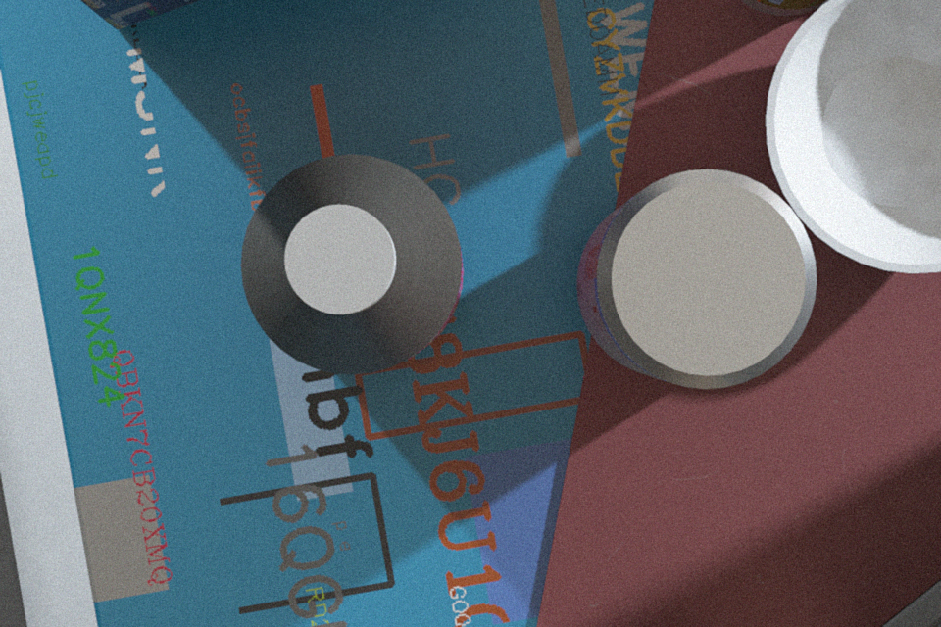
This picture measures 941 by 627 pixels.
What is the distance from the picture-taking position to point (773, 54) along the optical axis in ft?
2.345

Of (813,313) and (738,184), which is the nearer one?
(738,184)

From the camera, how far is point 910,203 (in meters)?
0.711

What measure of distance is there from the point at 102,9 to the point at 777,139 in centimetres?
23.5

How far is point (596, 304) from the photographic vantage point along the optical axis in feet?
2.012

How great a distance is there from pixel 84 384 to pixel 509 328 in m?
0.155

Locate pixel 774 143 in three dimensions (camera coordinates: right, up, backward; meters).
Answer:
(0.104, 0.058, -0.680)

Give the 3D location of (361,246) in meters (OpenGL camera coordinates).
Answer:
(-0.030, 0.018, -0.542)

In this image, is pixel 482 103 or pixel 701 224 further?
pixel 482 103

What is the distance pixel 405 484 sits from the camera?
71.6 cm

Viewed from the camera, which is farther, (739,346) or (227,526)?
(227,526)

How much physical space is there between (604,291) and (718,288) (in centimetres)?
3.4

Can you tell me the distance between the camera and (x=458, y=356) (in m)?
0.717

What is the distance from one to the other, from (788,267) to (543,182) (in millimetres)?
146

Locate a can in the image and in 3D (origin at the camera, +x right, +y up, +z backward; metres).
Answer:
[699,280], at (0.068, 0.010, -0.592)

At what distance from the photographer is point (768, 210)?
0.592 metres

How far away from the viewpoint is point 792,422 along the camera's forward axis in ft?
2.344

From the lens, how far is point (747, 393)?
0.714 meters
